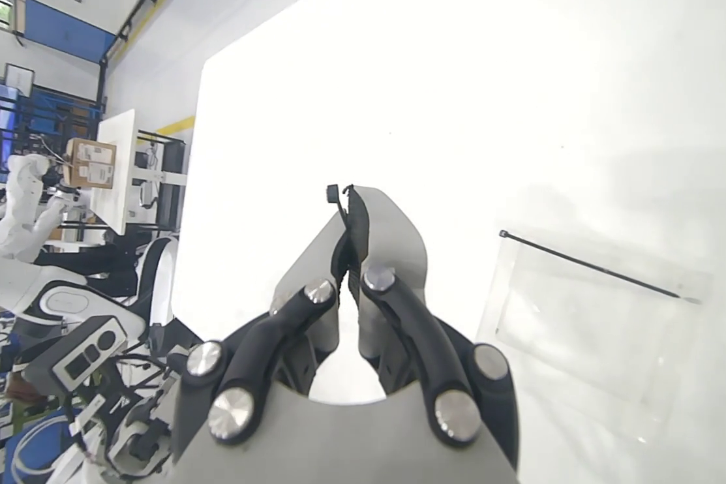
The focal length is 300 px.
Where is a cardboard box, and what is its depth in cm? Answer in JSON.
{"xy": [90, 160], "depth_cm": 140.3}
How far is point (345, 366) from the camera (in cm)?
33.2
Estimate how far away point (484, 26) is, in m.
0.252
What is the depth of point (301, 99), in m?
0.418
